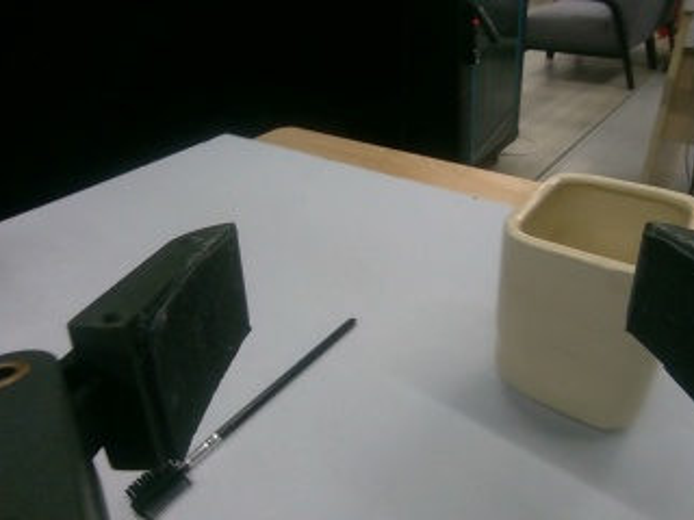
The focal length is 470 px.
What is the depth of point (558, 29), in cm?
300.4
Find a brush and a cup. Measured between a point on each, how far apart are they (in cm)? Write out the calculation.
Brush: pixel (261, 399), depth ≈ 28.0 cm
Cup: pixel (575, 315), depth ≈ 21.2 cm
Offset across the image ≈ 17.3 cm
Depth offset = 28.0 - 21.2 = 6.8 cm
Straight-line distance = √(offset across the image² + depth offset²) = √(17.3² + 6.8²) = 18.6 cm
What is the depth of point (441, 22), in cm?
138.1
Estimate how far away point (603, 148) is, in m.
2.200
